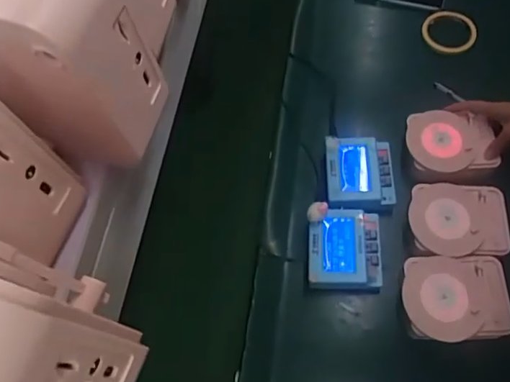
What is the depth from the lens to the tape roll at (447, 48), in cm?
81.0
